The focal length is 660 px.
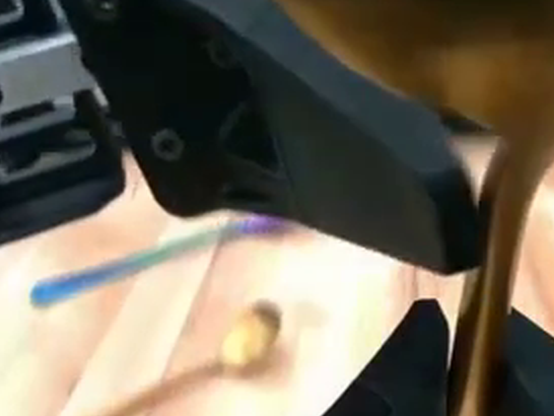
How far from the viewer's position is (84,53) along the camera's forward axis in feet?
0.391

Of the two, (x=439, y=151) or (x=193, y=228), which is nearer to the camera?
(x=439, y=151)

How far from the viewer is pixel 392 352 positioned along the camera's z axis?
83mm

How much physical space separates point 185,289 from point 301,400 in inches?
5.09

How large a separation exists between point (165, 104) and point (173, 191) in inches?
0.70

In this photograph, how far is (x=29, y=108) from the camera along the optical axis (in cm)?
15.1

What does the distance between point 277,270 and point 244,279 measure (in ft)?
0.069

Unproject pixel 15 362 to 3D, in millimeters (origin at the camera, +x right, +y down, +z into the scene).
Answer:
(-145, 88, 407)

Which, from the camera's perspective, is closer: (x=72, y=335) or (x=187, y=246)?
(x=72, y=335)

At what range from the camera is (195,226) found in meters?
0.501

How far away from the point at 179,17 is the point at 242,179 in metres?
0.032

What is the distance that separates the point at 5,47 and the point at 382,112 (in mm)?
88

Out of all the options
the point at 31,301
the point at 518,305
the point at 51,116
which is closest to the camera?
the point at 51,116

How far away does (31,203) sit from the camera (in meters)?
0.158

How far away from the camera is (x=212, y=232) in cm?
48.8

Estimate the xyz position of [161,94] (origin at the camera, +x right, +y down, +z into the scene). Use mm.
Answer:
(-19, -20, 121)

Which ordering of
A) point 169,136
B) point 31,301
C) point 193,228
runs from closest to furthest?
point 169,136 < point 31,301 < point 193,228

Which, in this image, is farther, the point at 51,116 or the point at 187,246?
the point at 187,246

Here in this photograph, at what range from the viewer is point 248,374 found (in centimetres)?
36.1

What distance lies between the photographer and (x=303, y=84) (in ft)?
0.299

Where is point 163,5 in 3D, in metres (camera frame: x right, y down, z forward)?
(-0.017, -0.032, 0.109)

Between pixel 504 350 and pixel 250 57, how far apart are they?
54 mm

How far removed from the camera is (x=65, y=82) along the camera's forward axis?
14.3cm
